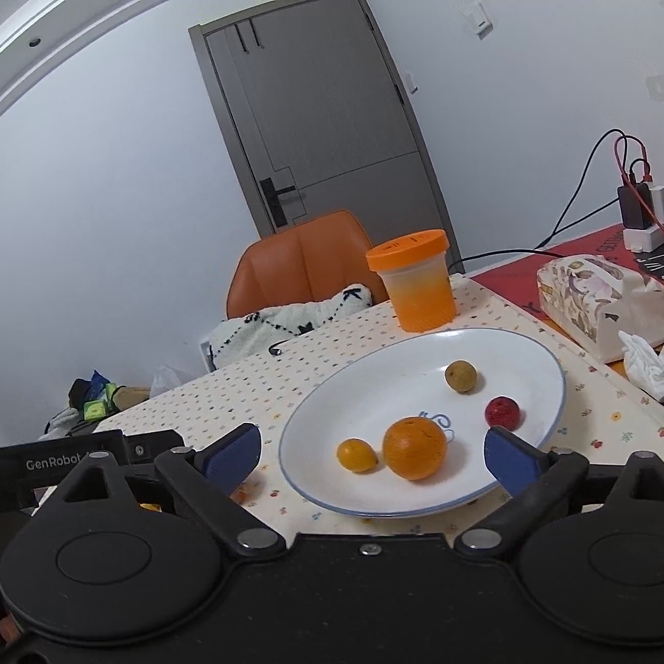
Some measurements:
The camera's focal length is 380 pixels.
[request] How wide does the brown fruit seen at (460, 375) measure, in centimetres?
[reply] 2.8 cm
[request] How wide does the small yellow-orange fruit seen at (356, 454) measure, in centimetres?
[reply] 3.0 cm
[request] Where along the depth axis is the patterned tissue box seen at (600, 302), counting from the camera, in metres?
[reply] 0.253 m
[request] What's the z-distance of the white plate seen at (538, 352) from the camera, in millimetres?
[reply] 256 mm
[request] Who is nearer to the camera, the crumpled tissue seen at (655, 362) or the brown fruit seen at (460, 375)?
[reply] the crumpled tissue
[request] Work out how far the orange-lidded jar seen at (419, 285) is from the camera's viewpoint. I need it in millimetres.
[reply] 433 mm
